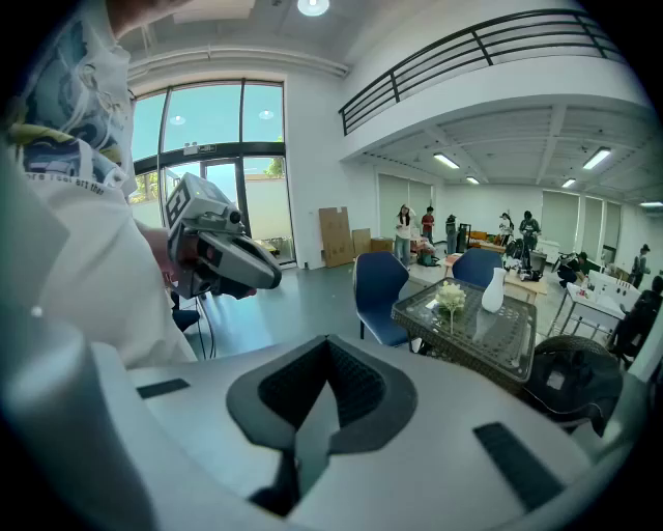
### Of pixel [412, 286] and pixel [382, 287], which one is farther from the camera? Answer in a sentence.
That's pixel [412, 286].

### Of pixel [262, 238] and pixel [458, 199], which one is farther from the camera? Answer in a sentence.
That's pixel [458, 199].

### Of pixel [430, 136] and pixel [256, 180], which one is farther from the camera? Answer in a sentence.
That's pixel [256, 180].

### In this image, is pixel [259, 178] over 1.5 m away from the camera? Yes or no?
Yes.

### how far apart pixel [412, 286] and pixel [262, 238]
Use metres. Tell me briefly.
Roughly 3.20 m.

